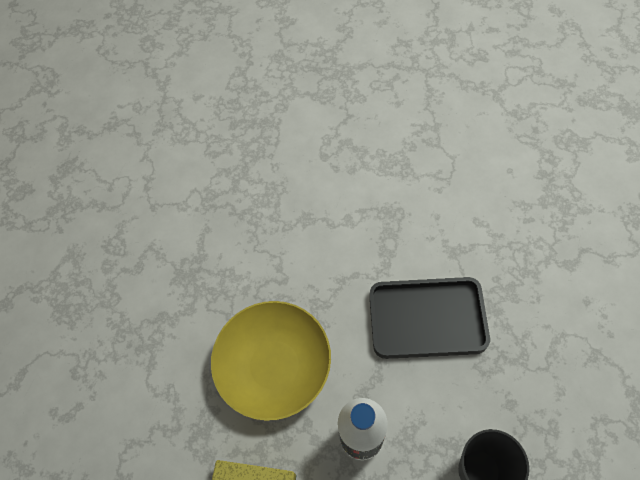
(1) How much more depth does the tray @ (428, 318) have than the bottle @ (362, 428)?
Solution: The tray @ (428, 318) sits 25.0 centimeters further back.
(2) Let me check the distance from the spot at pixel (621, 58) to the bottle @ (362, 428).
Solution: About 93.3 centimeters apart.
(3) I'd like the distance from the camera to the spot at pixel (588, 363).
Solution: Its depth is about 90.6 centimeters.
